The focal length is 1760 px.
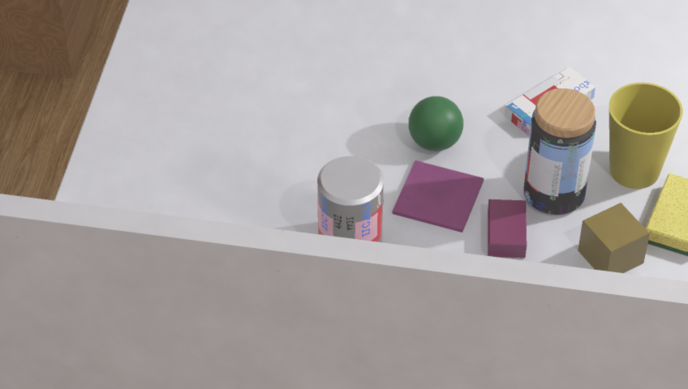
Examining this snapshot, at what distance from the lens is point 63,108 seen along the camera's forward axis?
3.397 m

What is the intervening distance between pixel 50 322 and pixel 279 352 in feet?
0.591

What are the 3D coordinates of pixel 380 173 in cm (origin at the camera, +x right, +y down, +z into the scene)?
(4.0, -2.3, 195.8)

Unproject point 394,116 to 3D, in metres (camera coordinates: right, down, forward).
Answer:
(0.063, -0.097, 2.171)

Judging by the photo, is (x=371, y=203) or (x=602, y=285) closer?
(x=602, y=285)

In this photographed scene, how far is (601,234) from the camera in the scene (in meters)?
1.972

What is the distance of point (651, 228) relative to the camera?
2.017m

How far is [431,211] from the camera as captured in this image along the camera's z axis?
206.0cm

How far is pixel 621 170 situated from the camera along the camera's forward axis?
2.072 metres

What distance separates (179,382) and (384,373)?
0.170 m

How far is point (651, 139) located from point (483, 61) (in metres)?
0.304

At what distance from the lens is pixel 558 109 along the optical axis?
1973 mm

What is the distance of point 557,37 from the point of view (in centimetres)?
226.4

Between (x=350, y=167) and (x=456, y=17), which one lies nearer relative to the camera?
(x=350, y=167)

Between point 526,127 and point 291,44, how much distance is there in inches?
13.01

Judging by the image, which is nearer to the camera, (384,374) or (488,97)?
(384,374)

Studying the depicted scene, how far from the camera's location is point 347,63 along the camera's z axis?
2.233m

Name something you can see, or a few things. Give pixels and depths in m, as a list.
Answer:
- jar (560,151): 1.974 m
- block (506,228): 2.016 m
